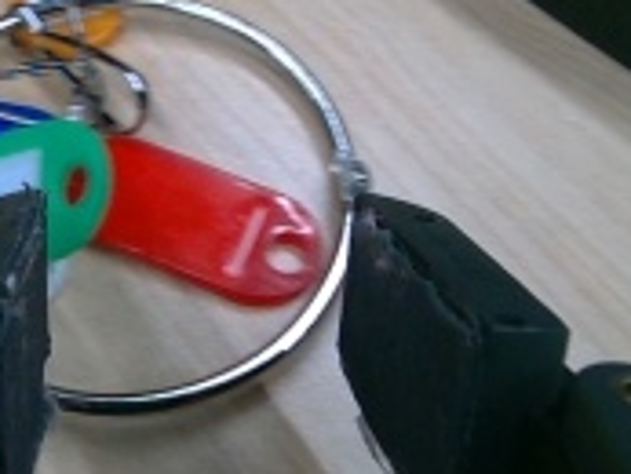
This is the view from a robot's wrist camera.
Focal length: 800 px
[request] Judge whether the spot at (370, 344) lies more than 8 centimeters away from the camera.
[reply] Yes.
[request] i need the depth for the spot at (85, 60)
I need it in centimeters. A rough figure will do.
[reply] 15 centimeters.
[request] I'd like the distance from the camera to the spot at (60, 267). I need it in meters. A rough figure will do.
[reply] 0.13 meters.
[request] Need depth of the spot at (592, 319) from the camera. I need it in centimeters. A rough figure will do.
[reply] 14 centimeters.
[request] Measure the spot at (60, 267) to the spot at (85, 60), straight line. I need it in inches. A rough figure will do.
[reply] 2 inches.
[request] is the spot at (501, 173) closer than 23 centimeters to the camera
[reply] Yes.
